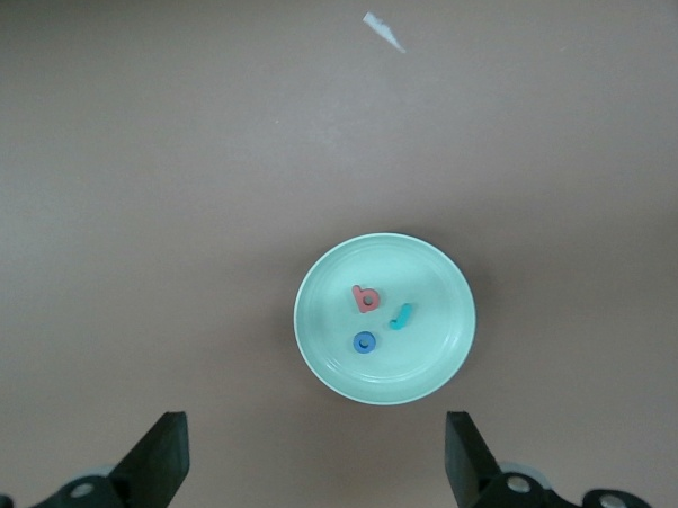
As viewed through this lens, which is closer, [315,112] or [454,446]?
[454,446]

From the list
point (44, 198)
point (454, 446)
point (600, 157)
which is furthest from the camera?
point (44, 198)

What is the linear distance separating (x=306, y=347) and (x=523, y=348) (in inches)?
9.80

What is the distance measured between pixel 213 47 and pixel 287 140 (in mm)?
121

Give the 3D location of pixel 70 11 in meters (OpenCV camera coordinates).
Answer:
(-0.281, -0.253, 0.458)

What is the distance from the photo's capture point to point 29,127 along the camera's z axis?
0.482m

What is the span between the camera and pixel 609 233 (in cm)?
47.0

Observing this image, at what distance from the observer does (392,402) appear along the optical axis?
489mm

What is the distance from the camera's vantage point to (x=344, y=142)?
0.467 m

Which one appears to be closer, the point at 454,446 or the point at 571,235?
the point at 454,446

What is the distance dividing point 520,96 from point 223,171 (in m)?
0.326

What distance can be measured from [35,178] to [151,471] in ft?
1.612

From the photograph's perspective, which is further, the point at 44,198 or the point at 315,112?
the point at 44,198

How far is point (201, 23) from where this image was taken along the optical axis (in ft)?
1.487

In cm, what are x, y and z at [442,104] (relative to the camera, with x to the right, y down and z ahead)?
(10.8, -15.7, 45.5)

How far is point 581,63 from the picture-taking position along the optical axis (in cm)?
44.1

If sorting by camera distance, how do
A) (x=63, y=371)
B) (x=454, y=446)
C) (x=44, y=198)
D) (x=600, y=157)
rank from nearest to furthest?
1. (x=454, y=446)
2. (x=600, y=157)
3. (x=44, y=198)
4. (x=63, y=371)

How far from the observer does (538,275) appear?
0.482 m

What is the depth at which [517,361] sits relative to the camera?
0.502m

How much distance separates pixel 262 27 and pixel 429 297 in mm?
337

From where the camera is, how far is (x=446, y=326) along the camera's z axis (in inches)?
19.24

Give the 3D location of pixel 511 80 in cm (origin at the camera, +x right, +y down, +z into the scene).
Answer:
(17.9, -18.0, 44.7)

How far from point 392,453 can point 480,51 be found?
0.468m
